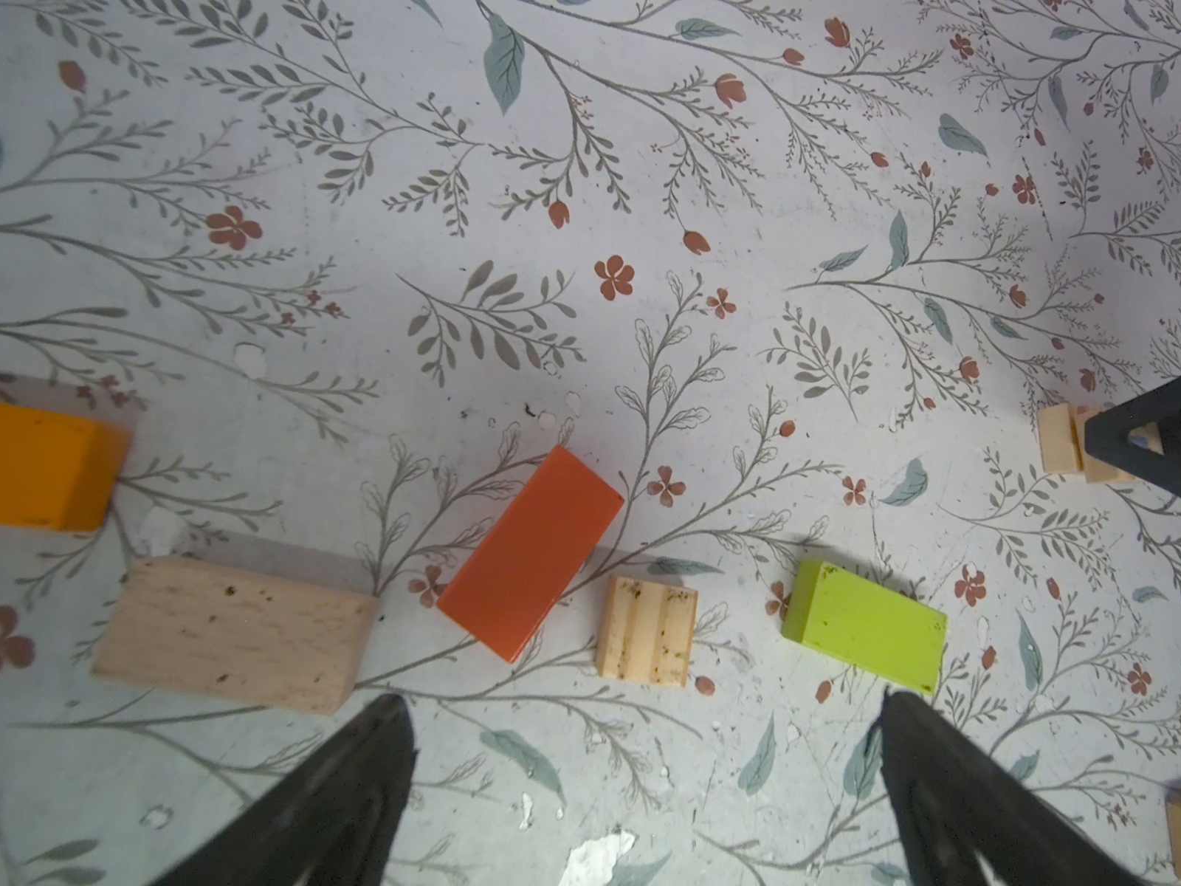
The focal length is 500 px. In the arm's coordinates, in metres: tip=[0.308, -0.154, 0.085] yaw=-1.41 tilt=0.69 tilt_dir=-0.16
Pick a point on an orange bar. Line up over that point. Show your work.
Orange bar: at (66, 444)
Going straight down, the gripper lands at: (591, 643)
Offset right in the picture ≈ -0.142 m
Offset up in the picture ≈ 0.055 m
Picture right, in the arm's axes = (cos(yaw), sin(yaw)) = (cos(-1.41), sin(-1.41)) = (0.160, -0.987)
Picture up, in the arm's axes = (-sin(yaw), cos(yaw)) = (0.987, 0.160)
Move = offset right × picture right + offset up × picture up = -0.142 × (0.160, -0.987) + 0.055 × (0.987, 0.160) = (0.032, 0.149) m
Goal = tip + move = (0.308, -0.154) + (0.032, 0.149) = (0.340, -0.005) m
Length of the move = √(0.032² + 0.149²) = 0.152 m
Lined up before moving (within 0.02 m)? 0.152 ≥ 0.02, so no
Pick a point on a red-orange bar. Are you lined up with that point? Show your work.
Red-orange bar: at (499, 598)
Going straight down, the gripper lands at: (591, 643)
Offset right in the picture ≈ -0.030 m
Offset up in the picture ≈ 0.015 m
Picture right, in the arm's axes = (cos(yaw), sin(yaw)) = (cos(-1.41), sin(-1.41)) = (0.160, -0.987)
Picture up, in the arm's axes = (-sin(yaw), cos(yaw)) = (0.987, 0.160)
Move = offset right × picture right + offset up × picture up = -0.030 × (0.160, -0.987) + 0.015 × (0.987, 0.160) = (0.010, 0.032) m
Goal = tip + move = (0.308, -0.154) + (0.010, 0.032) = (0.318, -0.122) m
Length of the move = √(0.010² + 0.032²) = 0.034 m
Lined up (within 0.02 m)? 0.034 ≥ 0.02, so no
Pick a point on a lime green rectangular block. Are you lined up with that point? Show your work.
Lime green rectangular block: at (849, 619)
Going straight down, the gripper lands at: (591, 643)
Offset right in the picture ≈ 0.095 m
Offset up in the picture ≈ 0.004 m
Picture right, in the arm's axes = (cos(yaw), sin(yaw)) = (cos(-1.41), sin(-1.41)) = (0.160, -0.987)
Picture up, in the arm's axes = (-sin(yaw), cos(yaw)) = (0.987, 0.160)
Move = offset right × picture right + offset up × picture up = 0.095 × (0.160, -0.987) + 0.004 × (0.987, 0.160) = (0.019, -0.093) m
Goal = tip + move = (0.308, -0.154) + (0.019, -0.093) = (0.327, -0.247) m
Length of the move = √(0.019² + (-0.093)²) = 0.095 m
Lined up (within 0.02 m)? 0.095 ≥ 0.02, so no
